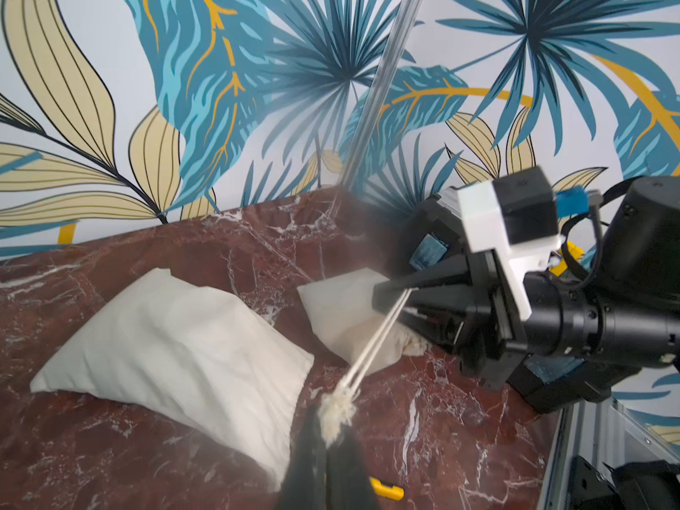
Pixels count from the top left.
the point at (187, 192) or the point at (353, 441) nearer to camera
The point at (353, 441).

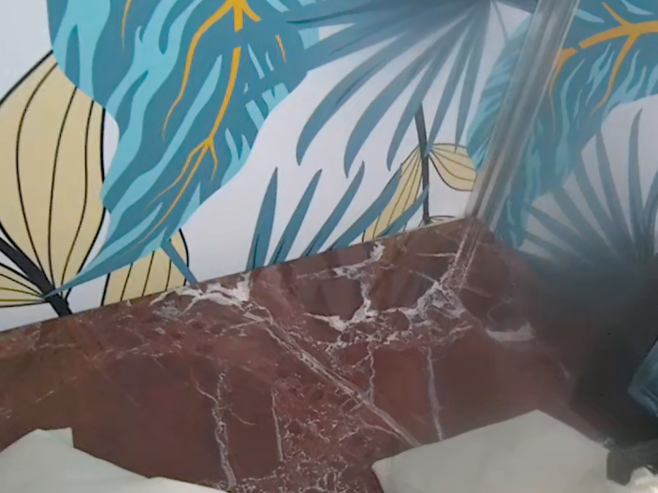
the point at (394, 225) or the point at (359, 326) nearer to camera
The point at (359, 326).

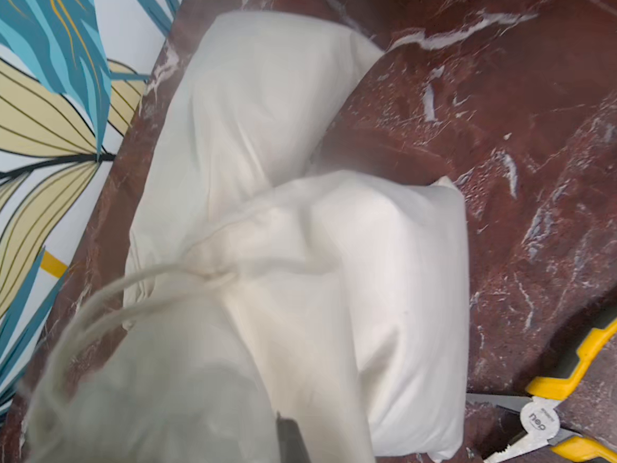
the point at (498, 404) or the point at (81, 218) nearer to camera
The point at (498, 404).

